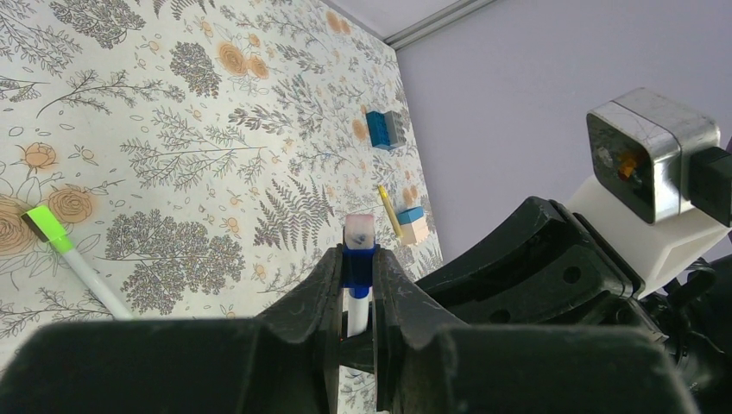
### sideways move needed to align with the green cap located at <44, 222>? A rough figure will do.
That's 22 centimetres left.

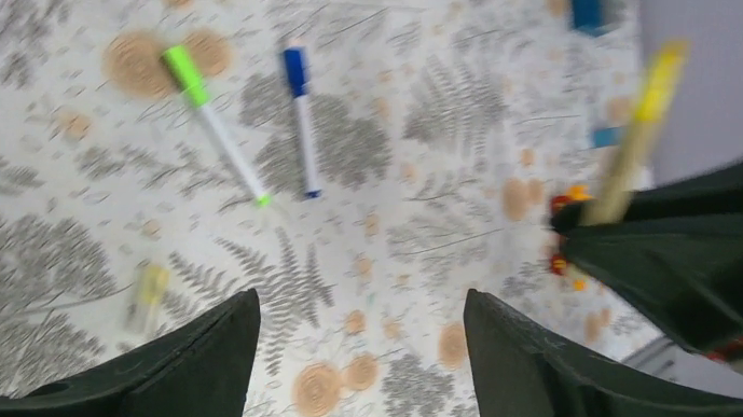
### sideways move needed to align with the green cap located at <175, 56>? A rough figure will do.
That's 11 centimetres left.

